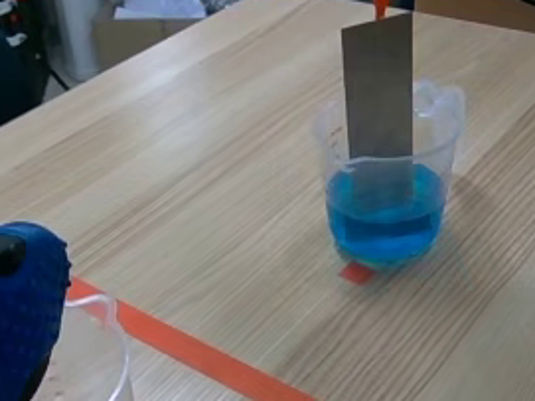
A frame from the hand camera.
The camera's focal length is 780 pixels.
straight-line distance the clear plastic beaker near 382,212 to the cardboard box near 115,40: 2.006 m.
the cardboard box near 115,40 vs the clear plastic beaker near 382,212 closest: The clear plastic beaker.
